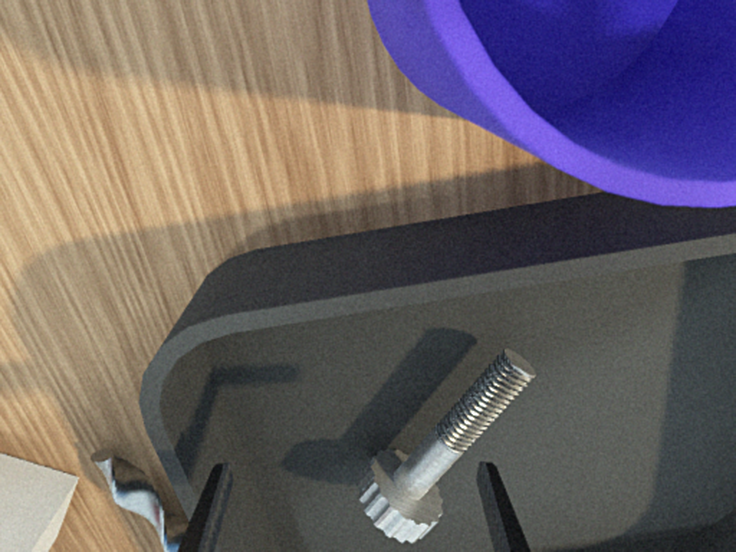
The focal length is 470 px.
remaining gripper advance to the bolt in cm? Reply in plain English.
The axial distance from the jaws to the bolt is 2 cm.

How far above or below the gripper's pointing line does the bolt sit in the in-hand camera in cm? Reply in plain English.
In tool coordinates, the vertical delta from the gripper's pointing axis to the bolt is 3 cm down.

How big is the gap between the gripper tips and the tray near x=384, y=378 in cm? Reply in plain English.
The gap between the jaw tips and the tray is about 4 cm.

Distance the end effector must still advance to come level with point x=5, y=76 in cm? Reply in plain English.
The forward distance from the fingertips along the gripper's axis to point x=5, y=76 is 5 cm.

fingers -> point x=381, y=289: lateral, vertical, depth in cm? Reply in plain English.
Reaching point x=381, y=289 means the fingers travel 1 cm to the right, 5 cm up and 1 cm forward.

how far r the fingers from point x=456, y=411
Give it in cm. Reply in plain English.
Point x=456, y=411 sits 4 cm from the gripper's fingertips.

To get my fingers lined up with point x=5, y=76, which way and how far do I move sideways in cm? Reply in plain English.
The side offset from the fingertips to point x=5, y=76 works out to 9 cm to the left.

